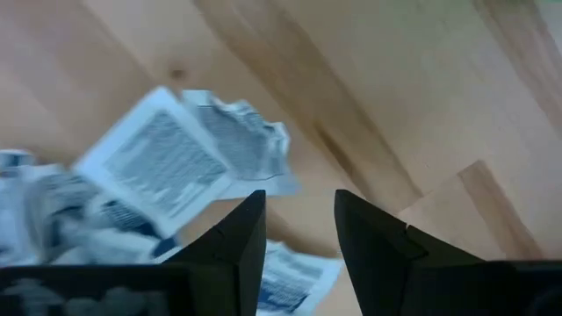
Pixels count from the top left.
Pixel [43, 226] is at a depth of 4.9 inches.
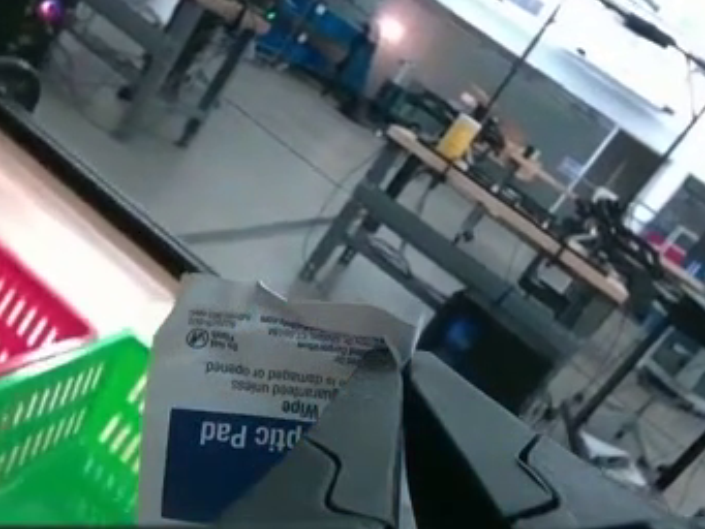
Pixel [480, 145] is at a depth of 129.6 inches.
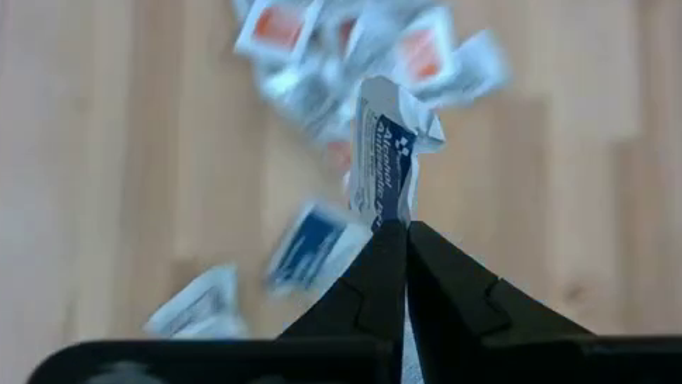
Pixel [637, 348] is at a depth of 1.4 inches.
